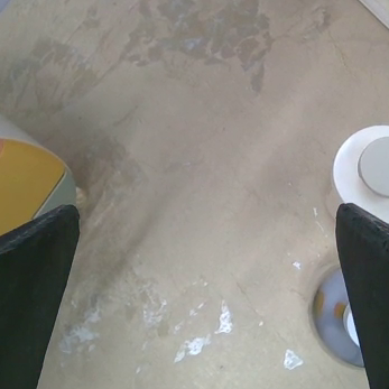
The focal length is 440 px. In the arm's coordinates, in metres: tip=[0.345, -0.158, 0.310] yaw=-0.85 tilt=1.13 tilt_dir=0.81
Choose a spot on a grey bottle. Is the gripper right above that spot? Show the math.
Grey bottle: at (336, 313)
Going straight down, the gripper lands at: (275, 254)
Gap right in the image: about 0.048 m
Gap up in the image: about -0.044 m
Image right, in the arm's axes = (cos(yaw), sin(yaw)) = (cos(-0.85), sin(-0.85)) = (0.660, -0.751)
Image up, in the arm's axes = (-sin(yaw), cos(yaw)) = (0.751, 0.660)
Move = gap right * image right + gap up * image up = 0.048 * (0.660, -0.751) + (-0.044) * (0.751, 0.660) = (-0.001, -0.065) m
Goal = tip + move = (0.345, -0.158) + (-0.001, -0.065) = (0.344, -0.223) m
Distance to move = sqrt((-0.001)^2 + (-0.065)^2) = 0.065 m
Lined up (within 0.02 m)? 0.065 >= 0.02, so no
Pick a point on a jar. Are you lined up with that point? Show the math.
Jar: at (384, 171)
Going straight down, the gripper lands at: (275, 254)
Gap right in the image: about 0.084 m
Gap up in the image: about 0.044 m
Image right, in the arm's axes = (cos(yaw), sin(yaw)) = (cos(-0.85), sin(-0.85)) = (0.660, -0.751)
Image up, in the arm's axes = (-sin(yaw), cos(yaw)) = (0.751, 0.660)
Move = gap right * image right + gap up * image up = 0.084 * (0.660, -0.751) + 0.044 * (0.751, 0.660) = (0.088, -0.034) m
Goal = tip + move = (0.345, -0.158) + (0.088, -0.034) = (0.433, -0.192) m
Distance to move = sqrt(0.088^2 + (-0.034)^2) = 0.094 m
Lined up (within 0.02 m)? 0.094 >= 0.02, so no
